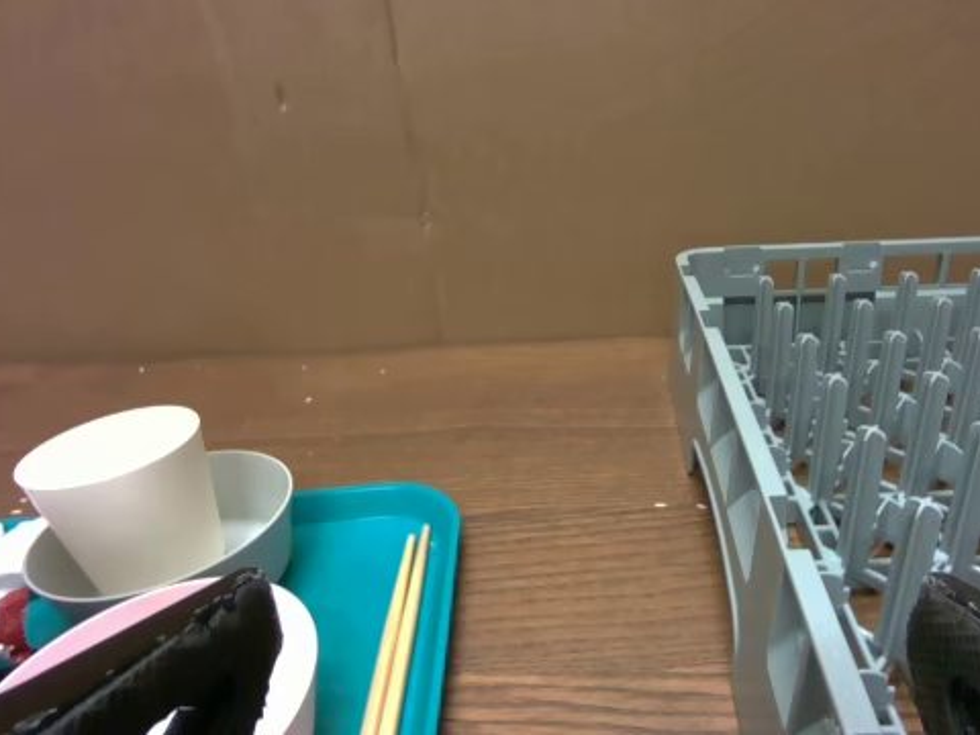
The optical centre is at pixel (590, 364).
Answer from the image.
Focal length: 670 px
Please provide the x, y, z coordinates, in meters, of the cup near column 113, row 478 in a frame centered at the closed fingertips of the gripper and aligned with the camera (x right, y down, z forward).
(-0.212, 0.016, 0.198)
